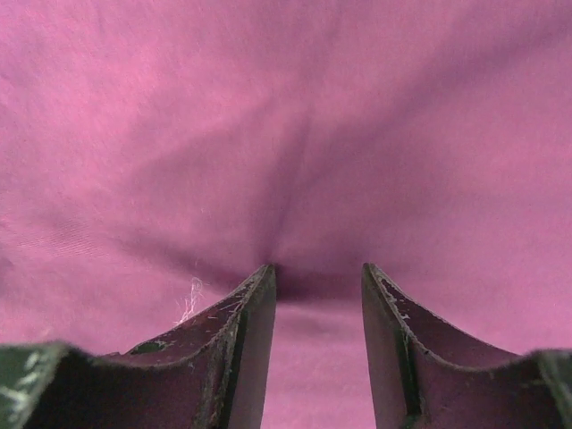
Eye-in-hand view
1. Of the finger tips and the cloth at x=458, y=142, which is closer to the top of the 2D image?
the cloth at x=458, y=142
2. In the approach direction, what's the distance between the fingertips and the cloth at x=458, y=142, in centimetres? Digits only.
2.3
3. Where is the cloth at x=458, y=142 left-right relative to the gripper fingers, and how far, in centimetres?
right by 4.9
